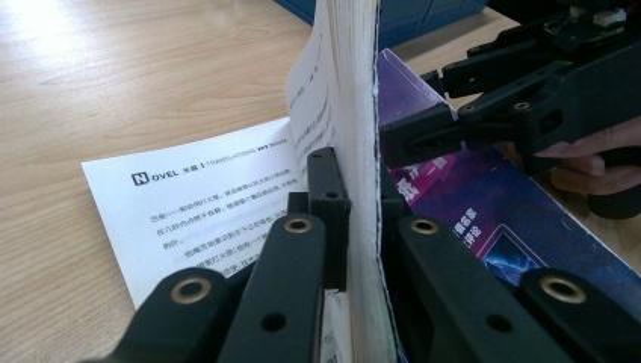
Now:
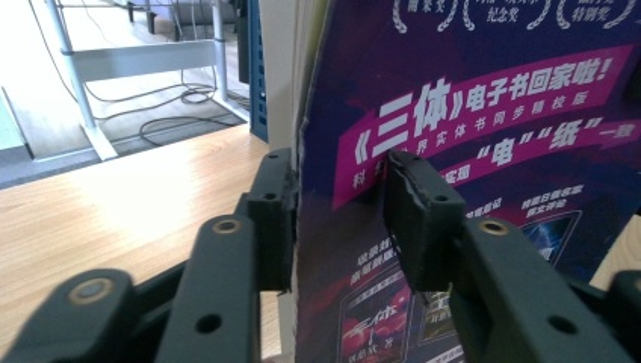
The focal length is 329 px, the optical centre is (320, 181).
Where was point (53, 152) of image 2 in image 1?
out of view
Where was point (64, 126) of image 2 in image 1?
out of view
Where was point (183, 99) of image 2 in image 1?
out of view
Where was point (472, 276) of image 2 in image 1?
on the gripper
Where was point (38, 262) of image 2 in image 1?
out of view
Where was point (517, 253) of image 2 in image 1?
on the gripper
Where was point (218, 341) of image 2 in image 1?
on the gripper
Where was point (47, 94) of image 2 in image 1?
out of view
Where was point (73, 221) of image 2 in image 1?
out of view
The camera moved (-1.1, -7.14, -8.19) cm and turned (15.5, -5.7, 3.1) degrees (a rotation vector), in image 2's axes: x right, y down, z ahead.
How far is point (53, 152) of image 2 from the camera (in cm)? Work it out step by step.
Match in image 1: out of view, so can't triangulate
Estimated depth ≈ 143.6 cm
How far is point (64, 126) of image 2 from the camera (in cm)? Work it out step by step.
Match in image 1: out of view, so can't triangulate
Estimated depth ≈ 161.8 cm
